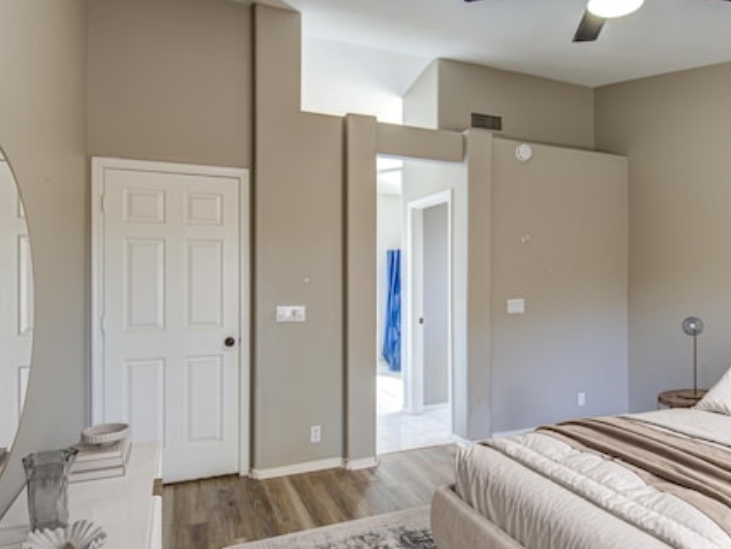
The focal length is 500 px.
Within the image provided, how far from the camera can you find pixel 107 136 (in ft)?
10.5

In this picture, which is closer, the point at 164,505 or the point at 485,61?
the point at 164,505

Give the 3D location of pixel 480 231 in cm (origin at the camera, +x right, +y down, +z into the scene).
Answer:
(95, -36, 403)

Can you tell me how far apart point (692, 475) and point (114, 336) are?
10.5ft

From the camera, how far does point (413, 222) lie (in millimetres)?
5040

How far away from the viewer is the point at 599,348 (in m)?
4.51

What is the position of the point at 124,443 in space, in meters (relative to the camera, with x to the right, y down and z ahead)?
(-1.04, 0.72, 2.22)

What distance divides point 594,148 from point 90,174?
14.2 feet

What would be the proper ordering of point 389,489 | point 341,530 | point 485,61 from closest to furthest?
1. point 341,530
2. point 389,489
3. point 485,61

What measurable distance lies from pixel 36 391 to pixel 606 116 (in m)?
4.92

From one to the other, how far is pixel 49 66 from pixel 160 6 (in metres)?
1.24

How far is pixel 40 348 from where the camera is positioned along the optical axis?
2.24 metres

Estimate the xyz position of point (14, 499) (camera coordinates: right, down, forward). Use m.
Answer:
(-1.26, 0.80, 1.87)

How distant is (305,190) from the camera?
3572mm

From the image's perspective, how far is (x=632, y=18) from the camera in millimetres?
3263

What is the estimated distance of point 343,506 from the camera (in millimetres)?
3101

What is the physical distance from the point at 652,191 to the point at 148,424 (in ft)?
14.7

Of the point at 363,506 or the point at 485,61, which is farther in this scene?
the point at 485,61

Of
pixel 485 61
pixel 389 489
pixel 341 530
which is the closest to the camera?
pixel 341 530

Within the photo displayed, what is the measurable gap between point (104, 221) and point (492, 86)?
332 cm

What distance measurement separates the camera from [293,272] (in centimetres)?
356

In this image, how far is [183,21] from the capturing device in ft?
10.9

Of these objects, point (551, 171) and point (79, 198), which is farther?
point (551, 171)
